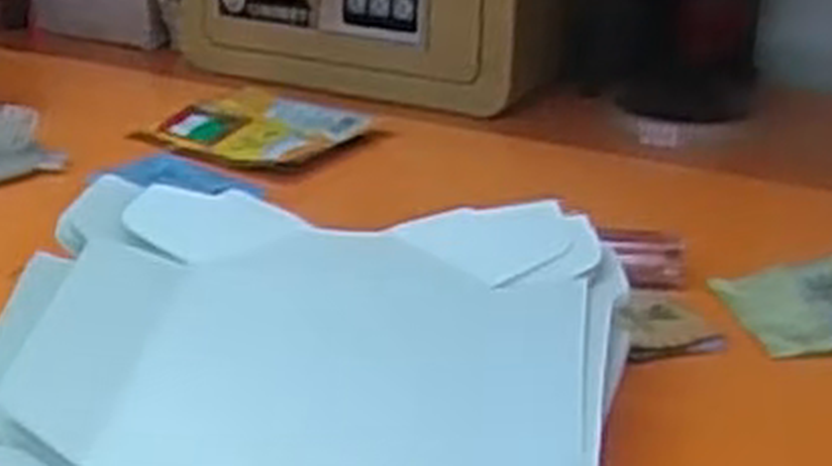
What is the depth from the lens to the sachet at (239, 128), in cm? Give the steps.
Edge pixels: (138, 131), (371, 130)
Real size across the view: about 13.0 cm
Size in the image = sqrt((371 - 138)^2 + (131 - 130)^2) = 233 px
Focal length: about 1350 px
Distance = focal length * real size / size in the image = 1350 * 13.0 / 233 = 75.3 cm
